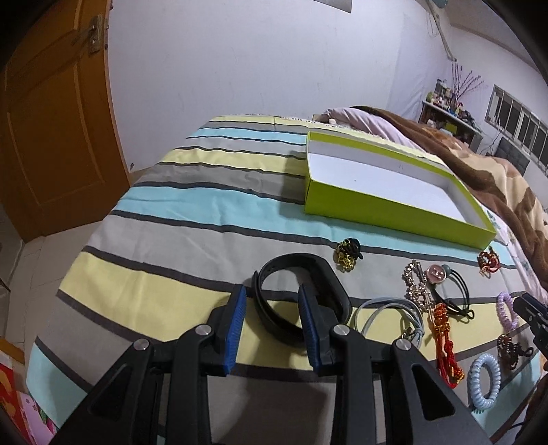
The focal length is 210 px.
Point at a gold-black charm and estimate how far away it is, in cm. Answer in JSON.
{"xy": [346, 255], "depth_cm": 15.4}
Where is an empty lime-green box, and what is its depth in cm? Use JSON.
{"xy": [394, 201], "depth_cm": 16.2}
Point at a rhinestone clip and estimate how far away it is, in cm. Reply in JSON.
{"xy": [416, 286], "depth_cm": 14.2}
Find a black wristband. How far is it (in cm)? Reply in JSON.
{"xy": [290, 273], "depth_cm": 14.6}
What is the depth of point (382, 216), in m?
0.18
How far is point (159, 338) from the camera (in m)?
0.10
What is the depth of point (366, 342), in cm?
7.2
